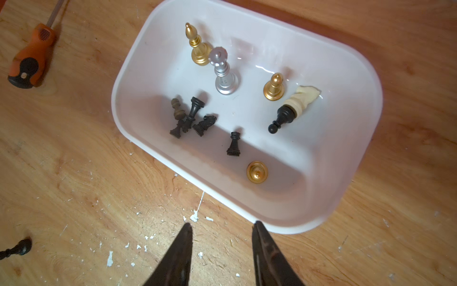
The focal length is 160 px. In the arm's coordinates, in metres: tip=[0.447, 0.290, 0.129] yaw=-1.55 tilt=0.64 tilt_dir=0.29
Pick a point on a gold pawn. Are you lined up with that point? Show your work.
Gold pawn: pixel (274, 87)
Spot straight below the gripper: (234, 209)
Offset right in the picture ≈ 0.042 m
Offset up in the picture ≈ 0.120 m
Picture right, in the arm's axes = (cos(yaw), sin(yaw)) = (cos(-1.55), sin(-1.55)) = (0.021, -1.000)
Picture up, in the arm's axes = (-sin(yaw), cos(yaw)) = (1.000, 0.021)
Move = offset right × picture right + offset up × picture up = 0.042 × (0.021, -1.000) + 0.120 × (1.000, 0.021) = (0.121, -0.039) m
Target = tip + move = (0.447, 0.290) + (0.121, -0.039) = (0.568, 0.251) m
Length of the move = √(0.121² + (-0.039)²) = 0.127 m
Lined up (within 0.02 m)? 0.127 ≥ 0.02, so no
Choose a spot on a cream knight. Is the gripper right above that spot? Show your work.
Cream knight: pixel (302, 100)
Spot straight below the gripper: (234, 209)
Offset right in the picture ≈ 0.074 m
Offset up in the picture ≈ 0.106 m
Picture right, in the arm's axes = (cos(yaw), sin(yaw)) = (cos(-1.55), sin(-1.55)) = (0.021, -1.000)
Picture up, in the arm's axes = (-sin(yaw), cos(yaw)) = (1.000, 0.021)
Move = offset right × picture right + offset up × picture up = 0.074 × (0.021, -1.000) + 0.106 × (1.000, 0.021) = (0.108, -0.072) m
Target = tip + move = (0.447, 0.290) + (0.108, -0.072) = (0.555, 0.218) m
Length of the move = √(0.108² + (-0.072)²) = 0.130 m
Lined up (within 0.02 m)? 0.130 ≥ 0.02, so no
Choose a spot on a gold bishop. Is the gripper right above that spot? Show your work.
Gold bishop: pixel (196, 44)
Spot straight below the gripper: (234, 209)
Offset right in the picture ≈ -0.051 m
Offset up in the picture ≈ 0.176 m
Picture right, in the arm's axes = (cos(yaw), sin(yaw)) = (cos(-1.55), sin(-1.55)) = (0.021, -1.000)
Picture up, in the arm's axes = (-sin(yaw), cos(yaw)) = (1.000, 0.021)
Move = offset right × picture right + offset up × picture up = -0.051 × (0.021, -1.000) + 0.176 × (1.000, 0.021) = (0.175, 0.055) m
Target = tip + move = (0.447, 0.290) + (0.175, 0.055) = (0.622, 0.345) m
Length of the move = √(0.175² + 0.055²) = 0.183 m
Lined up (within 0.02 m)? 0.183 ≥ 0.02, so no
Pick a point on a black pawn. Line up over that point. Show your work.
Black pawn: pixel (282, 118)
Spot straight below the gripper: (234, 209)
Offset right in the picture ≈ 0.050 m
Offset up in the picture ≈ 0.087 m
Picture right, in the arm's axes = (cos(yaw), sin(yaw)) = (cos(-1.55), sin(-1.55)) = (0.021, -1.000)
Picture up, in the arm's axes = (-sin(yaw), cos(yaw)) = (1.000, 0.021)
Move = offset right × picture right + offset up × picture up = 0.050 × (0.021, -1.000) + 0.087 × (1.000, 0.021) = (0.088, -0.048) m
Target = tip + move = (0.447, 0.290) + (0.088, -0.048) = (0.535, 0.242) m
Length of the move = √(0.088² + (-0.048)²) = 0.100 m
Lined up before the move (within 0.02 m)? 0.100 ≥ 0.02, so no
